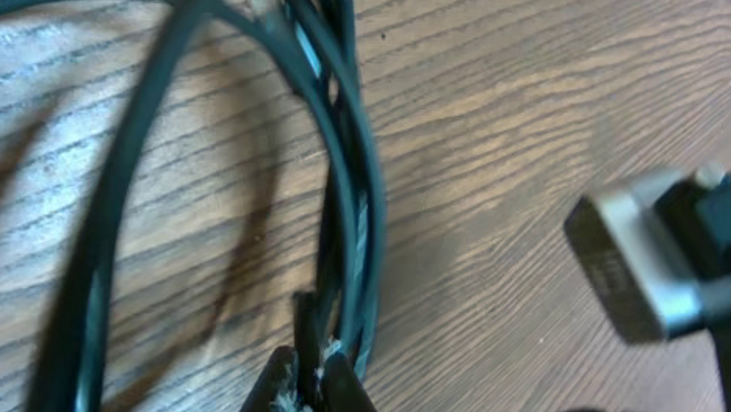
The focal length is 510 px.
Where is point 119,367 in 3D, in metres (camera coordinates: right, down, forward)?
(-0.069, 0.045, 0.136)

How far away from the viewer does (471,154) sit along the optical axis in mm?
238

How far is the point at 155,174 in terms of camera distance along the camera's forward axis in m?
0.14

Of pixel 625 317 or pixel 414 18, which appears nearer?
pixel 625 317

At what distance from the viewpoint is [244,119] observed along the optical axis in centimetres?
15.9

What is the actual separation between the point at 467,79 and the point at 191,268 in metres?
0.15

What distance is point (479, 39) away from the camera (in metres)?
0.24

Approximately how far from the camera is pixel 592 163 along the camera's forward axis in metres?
0.32

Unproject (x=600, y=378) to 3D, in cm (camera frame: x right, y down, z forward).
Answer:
(14.8, 10.9, 34.0)

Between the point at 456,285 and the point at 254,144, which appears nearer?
the point at 254,144

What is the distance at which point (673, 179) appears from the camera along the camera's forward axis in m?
0.13

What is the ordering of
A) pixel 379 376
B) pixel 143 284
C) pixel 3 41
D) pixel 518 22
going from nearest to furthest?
1. pixel 3 41
2. pixel 143 284
3. pixel 379 376
4. pixel 518 22

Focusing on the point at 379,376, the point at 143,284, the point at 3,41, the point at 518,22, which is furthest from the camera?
the point at 518,22

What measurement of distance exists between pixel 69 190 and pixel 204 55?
55 mm

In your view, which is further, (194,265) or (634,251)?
(194,265)

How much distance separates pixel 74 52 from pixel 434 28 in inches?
5.63

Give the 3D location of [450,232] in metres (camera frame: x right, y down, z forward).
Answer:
(0.037, 0.012, 0.230)

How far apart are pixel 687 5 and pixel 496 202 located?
0.928 feet

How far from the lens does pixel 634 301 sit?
132 mm

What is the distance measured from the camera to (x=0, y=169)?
0.376ft

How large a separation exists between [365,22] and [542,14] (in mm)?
126

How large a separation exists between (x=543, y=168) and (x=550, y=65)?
0.06 metres

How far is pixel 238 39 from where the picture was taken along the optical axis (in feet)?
0.51
